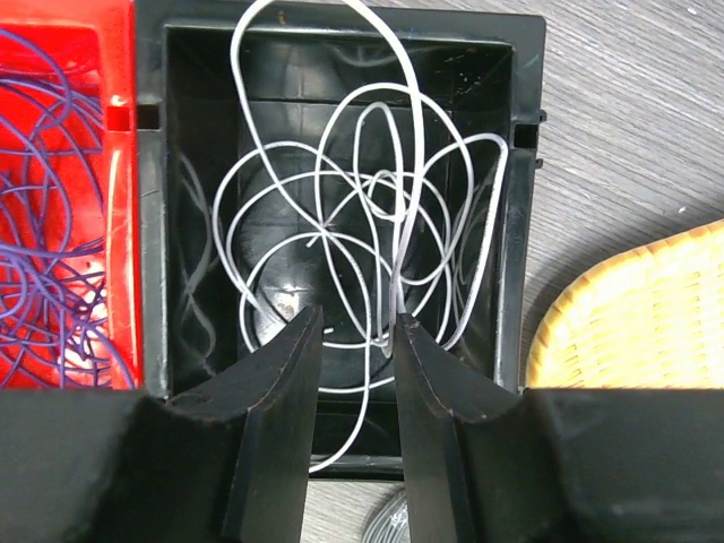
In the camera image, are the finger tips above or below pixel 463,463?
Above.
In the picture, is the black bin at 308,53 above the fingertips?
Yes.
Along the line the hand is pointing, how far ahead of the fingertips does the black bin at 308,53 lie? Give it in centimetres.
About 6.1 centimetres.
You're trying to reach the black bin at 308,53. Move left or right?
Left.
